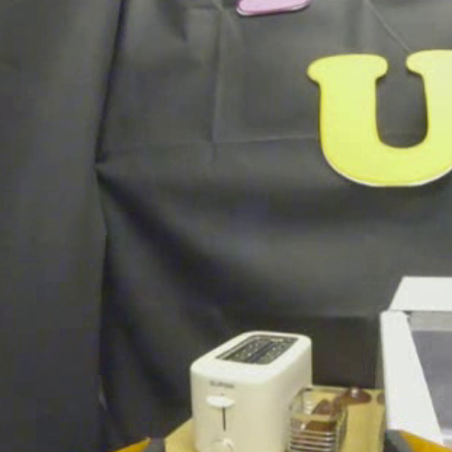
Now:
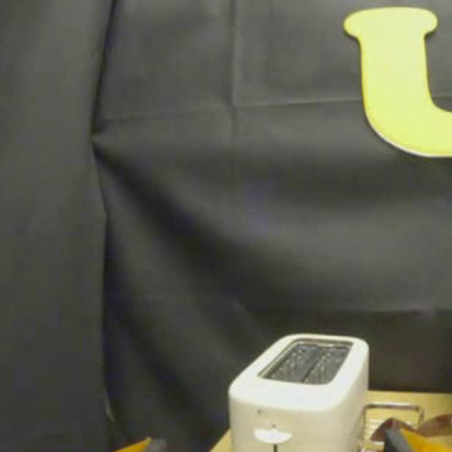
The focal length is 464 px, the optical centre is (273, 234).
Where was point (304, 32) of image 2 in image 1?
[275, 76]
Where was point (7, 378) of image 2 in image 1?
[18, 362]
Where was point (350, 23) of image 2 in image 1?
[313, 70]
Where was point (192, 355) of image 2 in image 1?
[175, 350]
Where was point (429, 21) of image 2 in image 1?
[380, 66]
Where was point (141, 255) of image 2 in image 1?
[134, 265]
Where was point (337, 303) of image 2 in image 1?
[297, 309]
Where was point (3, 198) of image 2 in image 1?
[21, 214]
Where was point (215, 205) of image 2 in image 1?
[196, 224]
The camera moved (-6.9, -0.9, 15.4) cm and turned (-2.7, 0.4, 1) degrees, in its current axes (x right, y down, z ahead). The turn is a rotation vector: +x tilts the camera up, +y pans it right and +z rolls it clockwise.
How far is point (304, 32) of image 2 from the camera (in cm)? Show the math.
Same point in image 1: (275, 76)
Lens distortion: too large to triangulate
Depth ≈ 79.5 cm
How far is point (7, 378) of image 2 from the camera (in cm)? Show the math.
Same point in image 1: (18, 362)
Lens distortion: too large to triangulate
Depth ≈ 60.8 cm
